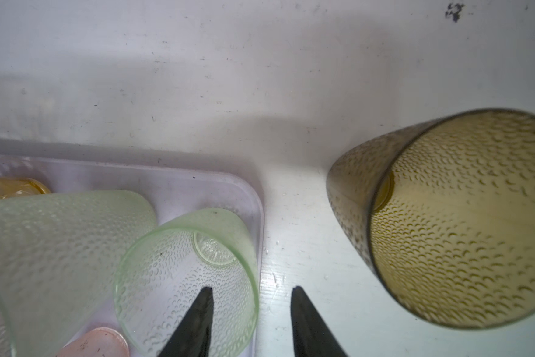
[request] In which direction, left or right, would the wide brown dimpled tumbler need to slide to be horizontally centred in this wrist-camera image? Format: JSON
[reply] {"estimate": "left"}
[request] Is the wide brown dimpled tumbler on the right-hand or left-hand side of the tray at (179, 191) in this picture? Format: JSON
[reply] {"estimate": "right"}
